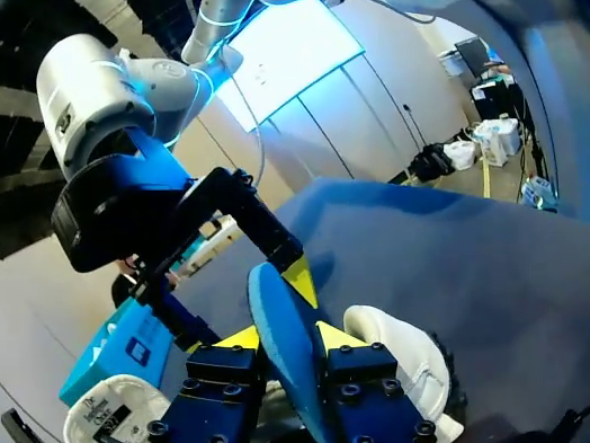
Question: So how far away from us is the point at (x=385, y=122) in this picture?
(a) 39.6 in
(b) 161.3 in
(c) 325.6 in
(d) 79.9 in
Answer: (d) 79.9 in

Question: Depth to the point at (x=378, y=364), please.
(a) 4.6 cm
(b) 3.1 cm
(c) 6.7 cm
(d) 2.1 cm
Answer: (c) 6.7 cm

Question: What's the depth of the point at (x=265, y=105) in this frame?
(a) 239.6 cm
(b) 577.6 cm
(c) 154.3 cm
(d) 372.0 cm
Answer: (c) 154.3 cm

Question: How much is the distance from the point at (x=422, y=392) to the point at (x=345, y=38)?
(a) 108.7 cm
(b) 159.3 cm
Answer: (b) 159.3 cm

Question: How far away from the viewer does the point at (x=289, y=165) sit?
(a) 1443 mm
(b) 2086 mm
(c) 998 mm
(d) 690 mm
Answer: (b) 2086 mm

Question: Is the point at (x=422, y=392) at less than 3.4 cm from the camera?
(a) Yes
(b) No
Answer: (b) No

